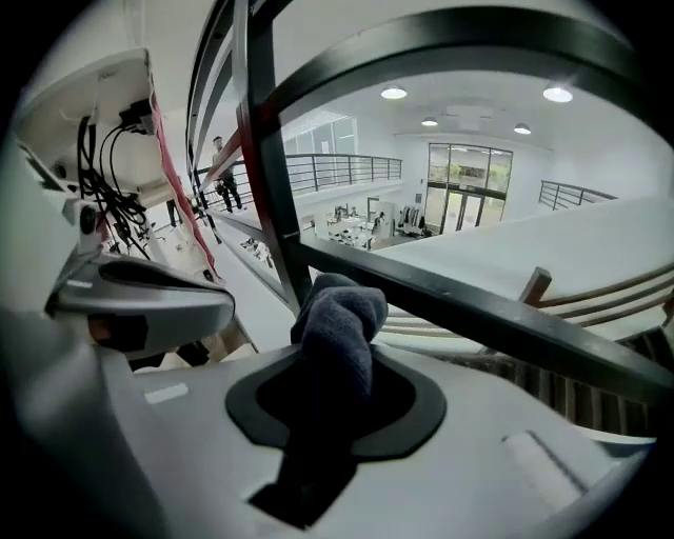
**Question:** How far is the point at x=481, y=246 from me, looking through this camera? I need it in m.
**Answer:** 1.133 m

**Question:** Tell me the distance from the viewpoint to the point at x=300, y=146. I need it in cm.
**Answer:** 552.8 cm

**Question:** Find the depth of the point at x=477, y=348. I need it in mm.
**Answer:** 1436 mm

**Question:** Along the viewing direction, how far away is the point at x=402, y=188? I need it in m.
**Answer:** 6.796 m

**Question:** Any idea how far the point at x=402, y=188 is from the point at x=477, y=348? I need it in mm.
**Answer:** 7245 mm

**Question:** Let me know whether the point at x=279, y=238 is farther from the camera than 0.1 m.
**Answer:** yes

